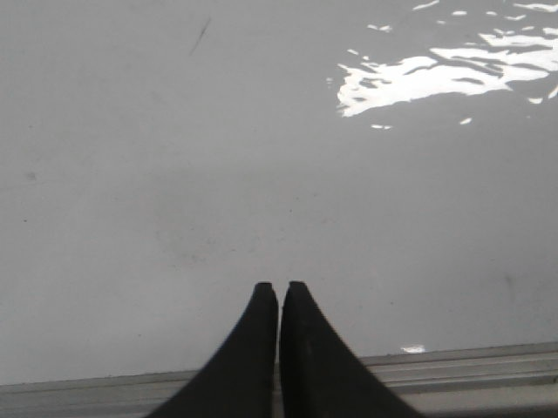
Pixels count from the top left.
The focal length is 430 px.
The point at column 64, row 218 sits 18.0cm from the camera.
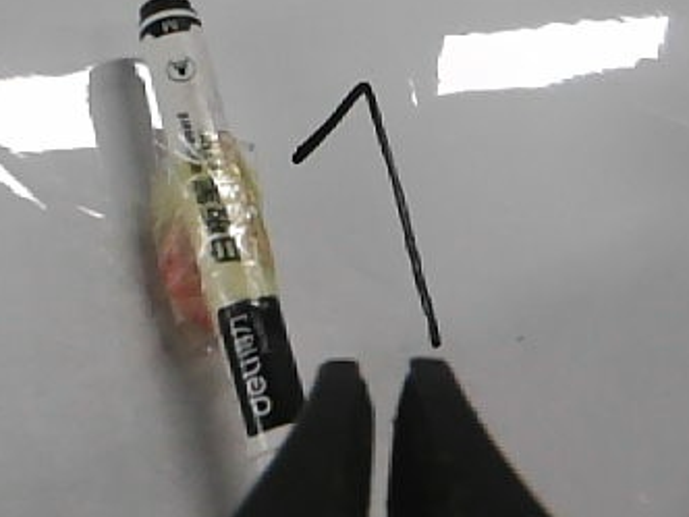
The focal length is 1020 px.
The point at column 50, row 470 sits 22.4cm from the camera.
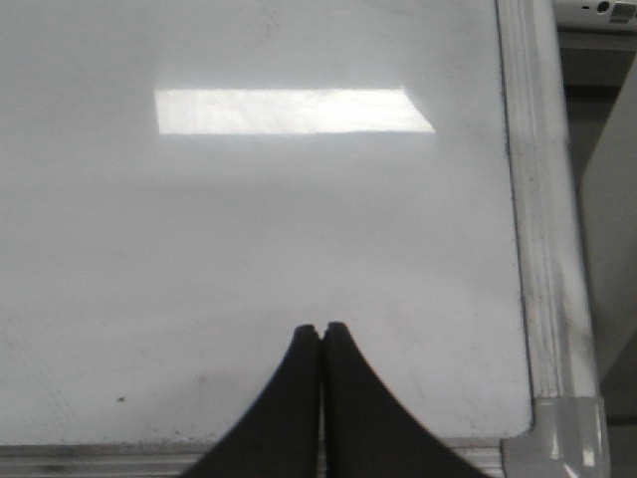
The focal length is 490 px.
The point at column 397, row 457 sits 6.4cm from the camera.
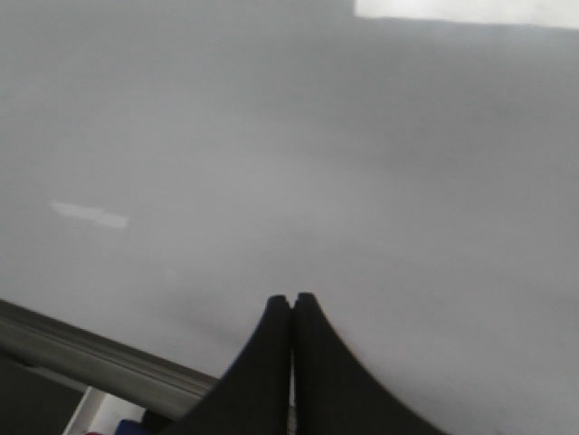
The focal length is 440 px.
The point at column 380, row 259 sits 16.9cm from the camera.
